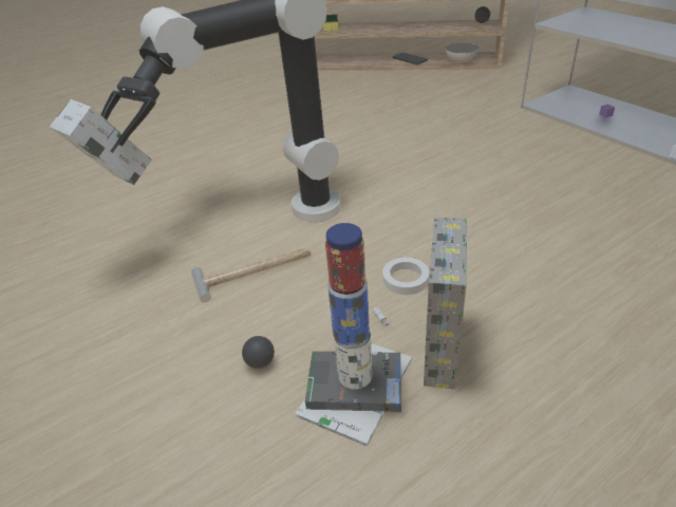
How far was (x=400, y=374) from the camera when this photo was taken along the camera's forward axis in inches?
40.74

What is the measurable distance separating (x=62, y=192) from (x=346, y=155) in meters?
0.931

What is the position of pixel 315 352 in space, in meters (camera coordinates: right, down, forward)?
(-0.046, 0.201, 1.093)

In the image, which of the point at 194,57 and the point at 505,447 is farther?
the point at 194,57

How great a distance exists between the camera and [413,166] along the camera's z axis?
172.2 cm

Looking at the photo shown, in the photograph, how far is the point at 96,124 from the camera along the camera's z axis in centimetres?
108.0

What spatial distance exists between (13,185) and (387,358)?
1458 millimetres

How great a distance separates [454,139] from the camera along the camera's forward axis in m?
1.843

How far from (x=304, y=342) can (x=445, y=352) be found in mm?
323

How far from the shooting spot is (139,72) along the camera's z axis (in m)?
1.170

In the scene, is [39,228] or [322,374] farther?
[39,228]

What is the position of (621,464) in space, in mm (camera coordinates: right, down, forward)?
(476, 353, 902)

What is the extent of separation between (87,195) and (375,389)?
1.199m

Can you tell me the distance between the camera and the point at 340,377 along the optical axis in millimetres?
1009

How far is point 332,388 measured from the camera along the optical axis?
40.16 inches

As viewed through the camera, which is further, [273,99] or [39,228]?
[273,99]

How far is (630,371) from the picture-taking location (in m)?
1.048
